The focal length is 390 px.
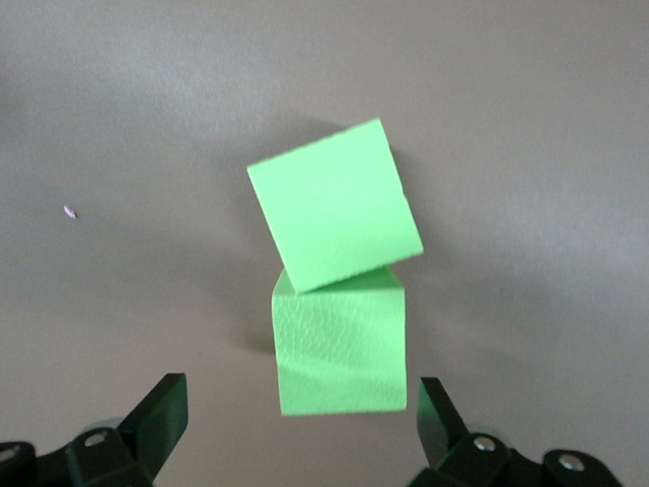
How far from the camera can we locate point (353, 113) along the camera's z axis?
22.0cm

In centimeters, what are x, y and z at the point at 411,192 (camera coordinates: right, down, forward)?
(4.8, -3.2, 22.7)

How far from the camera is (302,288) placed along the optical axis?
0.174 m

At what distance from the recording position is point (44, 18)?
0.707 feet

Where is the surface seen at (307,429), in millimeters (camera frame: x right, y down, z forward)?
(-13, 117, 253)

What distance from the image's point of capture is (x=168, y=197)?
23.1cm

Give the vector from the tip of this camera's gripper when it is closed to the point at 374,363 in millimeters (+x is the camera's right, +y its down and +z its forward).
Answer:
(31, -10, 12)

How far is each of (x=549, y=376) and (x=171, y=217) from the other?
0.251 metres

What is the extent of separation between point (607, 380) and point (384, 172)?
204 millimetres

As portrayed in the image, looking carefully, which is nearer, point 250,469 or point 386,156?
point 386,156

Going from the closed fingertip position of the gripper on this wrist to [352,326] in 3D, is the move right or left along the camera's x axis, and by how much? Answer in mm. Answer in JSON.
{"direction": "right", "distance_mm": 21}

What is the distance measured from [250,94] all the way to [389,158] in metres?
0.100

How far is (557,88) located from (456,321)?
0.143 metres

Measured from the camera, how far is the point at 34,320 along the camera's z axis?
0.804ft

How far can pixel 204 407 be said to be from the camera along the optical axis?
0.252 meters

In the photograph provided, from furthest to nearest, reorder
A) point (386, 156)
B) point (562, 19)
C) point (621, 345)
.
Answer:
1. point (621, 345)
2. point (562, 19)
3. point (386, 156)

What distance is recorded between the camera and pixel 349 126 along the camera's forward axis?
0.221m

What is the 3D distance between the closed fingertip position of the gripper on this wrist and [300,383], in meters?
0.015

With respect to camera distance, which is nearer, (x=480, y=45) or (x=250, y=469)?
(x=480, y=45)

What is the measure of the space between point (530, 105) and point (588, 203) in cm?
6.6

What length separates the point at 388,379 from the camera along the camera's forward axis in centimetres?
17.8

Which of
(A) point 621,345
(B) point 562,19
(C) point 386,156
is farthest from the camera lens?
(A) point 621,345

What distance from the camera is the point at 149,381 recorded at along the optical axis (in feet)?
0.822

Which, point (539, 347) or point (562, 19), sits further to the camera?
point (539, 347)

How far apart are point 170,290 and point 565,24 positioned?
10.59 inches

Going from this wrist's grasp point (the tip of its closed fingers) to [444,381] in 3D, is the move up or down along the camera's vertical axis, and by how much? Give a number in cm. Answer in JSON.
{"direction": "down", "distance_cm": 2.2}

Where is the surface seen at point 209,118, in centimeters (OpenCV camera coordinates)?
(-6.7, -7.4, 22.3)
